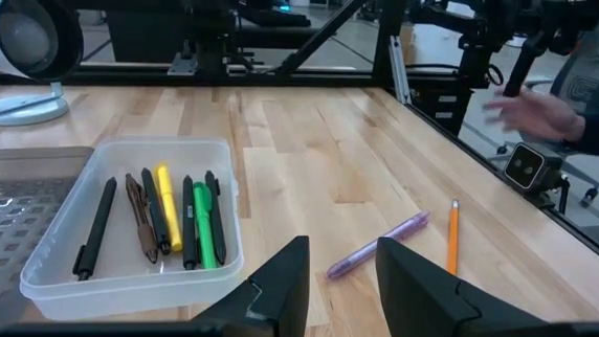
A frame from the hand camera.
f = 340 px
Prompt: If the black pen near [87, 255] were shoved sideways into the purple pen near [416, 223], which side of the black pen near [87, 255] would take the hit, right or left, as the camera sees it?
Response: Right.

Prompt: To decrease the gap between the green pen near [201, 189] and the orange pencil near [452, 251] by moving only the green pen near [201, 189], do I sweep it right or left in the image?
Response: Right.

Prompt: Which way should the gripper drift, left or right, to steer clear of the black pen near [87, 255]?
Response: Right.

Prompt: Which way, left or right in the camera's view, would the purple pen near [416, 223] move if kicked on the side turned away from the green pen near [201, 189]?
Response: Left.

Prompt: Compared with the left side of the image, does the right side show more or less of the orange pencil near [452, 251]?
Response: More.

